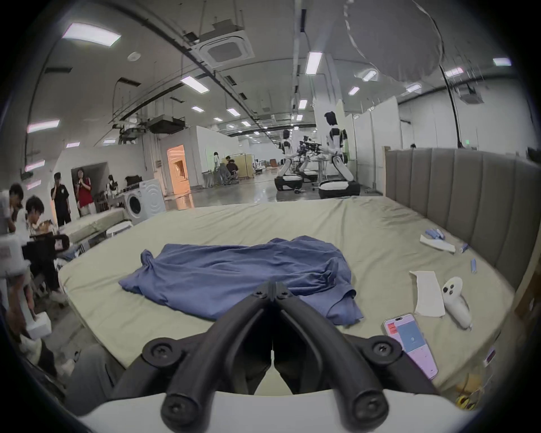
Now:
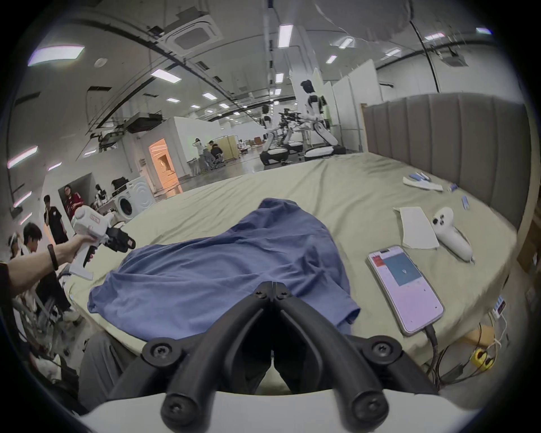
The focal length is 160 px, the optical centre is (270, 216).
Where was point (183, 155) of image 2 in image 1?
[199, 165]
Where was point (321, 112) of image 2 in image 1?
[341, 145]
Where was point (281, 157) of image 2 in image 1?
[295, 184]
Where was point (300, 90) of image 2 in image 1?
[323, 121]
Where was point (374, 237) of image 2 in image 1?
[390, 302]
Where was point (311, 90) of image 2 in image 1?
[334, 122]
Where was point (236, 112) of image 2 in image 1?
[256, 132]
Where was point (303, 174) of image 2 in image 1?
[323, 216]
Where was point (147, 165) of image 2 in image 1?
[163, 166]
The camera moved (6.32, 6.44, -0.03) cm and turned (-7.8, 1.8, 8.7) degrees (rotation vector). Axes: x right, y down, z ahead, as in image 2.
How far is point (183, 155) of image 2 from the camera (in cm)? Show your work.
Match in image 1: (199, 165)
Lens distortion: too large to triangulate
Depth: about 638.3 cm
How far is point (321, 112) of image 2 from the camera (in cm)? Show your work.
Match in image 1: (341, 145)
Lens distortion: too large to triangulate
Depth: about 211.6 cm
